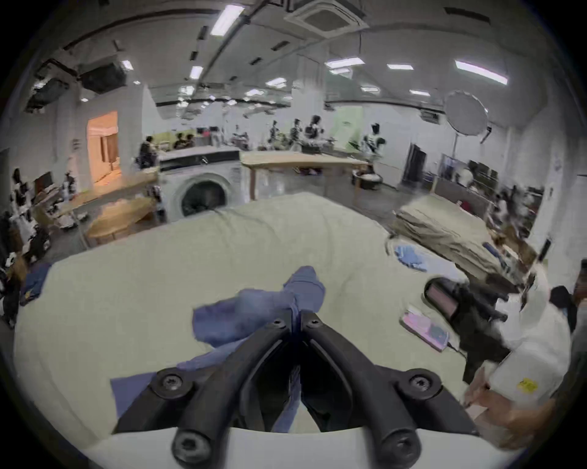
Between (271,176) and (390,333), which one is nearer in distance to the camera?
(390,333)

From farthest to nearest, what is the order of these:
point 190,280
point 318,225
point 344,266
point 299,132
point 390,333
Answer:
point 299,132
point 318,225
point 344,266
point 190,280
point 390,333

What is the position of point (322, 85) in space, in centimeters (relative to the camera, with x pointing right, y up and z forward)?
(109.6, 573.6, 498.3)

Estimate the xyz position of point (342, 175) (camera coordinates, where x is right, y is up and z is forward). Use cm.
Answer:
(138.6, 168.9, 463.8)

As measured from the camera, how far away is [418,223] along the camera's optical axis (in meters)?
1.269

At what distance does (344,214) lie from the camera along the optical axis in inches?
35.22

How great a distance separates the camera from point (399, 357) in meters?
0.284

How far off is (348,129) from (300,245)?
16.150 ft

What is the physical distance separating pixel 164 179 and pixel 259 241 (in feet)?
2.726

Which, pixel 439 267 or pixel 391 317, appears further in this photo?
pixel 439 267

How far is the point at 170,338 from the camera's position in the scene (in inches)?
10.70

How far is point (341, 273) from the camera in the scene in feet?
1.675

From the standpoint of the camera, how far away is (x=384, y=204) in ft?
9.815

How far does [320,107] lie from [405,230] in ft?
20.861

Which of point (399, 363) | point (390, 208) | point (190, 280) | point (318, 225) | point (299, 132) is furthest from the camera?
point (299, 132)

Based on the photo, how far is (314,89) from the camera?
195.77 inches

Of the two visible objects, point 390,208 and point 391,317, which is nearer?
point 391,317

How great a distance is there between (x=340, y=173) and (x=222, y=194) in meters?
4.305

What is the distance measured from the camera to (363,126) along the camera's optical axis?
3.790 meters

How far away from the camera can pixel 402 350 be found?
0.970ft

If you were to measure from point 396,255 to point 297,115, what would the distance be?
6.589 meters

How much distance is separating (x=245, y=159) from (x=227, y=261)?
1034 millimetres

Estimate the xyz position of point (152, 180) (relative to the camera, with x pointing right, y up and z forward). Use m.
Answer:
(-0.937, 0.361, 0.875)
